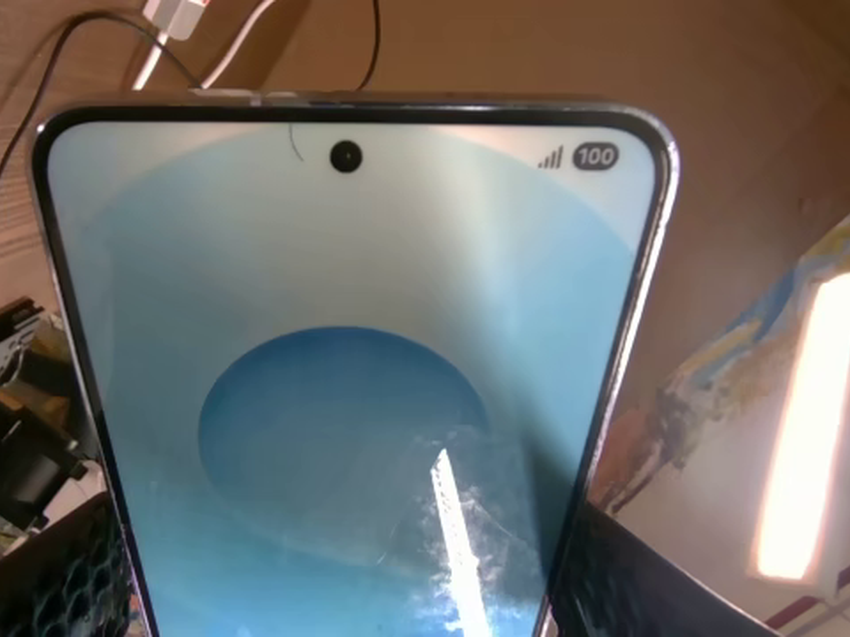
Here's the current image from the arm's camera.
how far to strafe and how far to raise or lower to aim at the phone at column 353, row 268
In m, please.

right by 0.002 m, then up by 0.048 m

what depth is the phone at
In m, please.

about 0.069 m

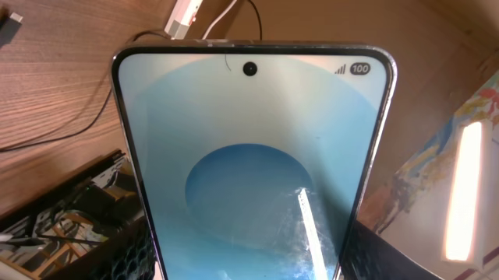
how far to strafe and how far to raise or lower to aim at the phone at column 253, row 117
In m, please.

right by 0.002 m, then up by 0.048 m

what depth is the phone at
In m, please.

about 0.069 m

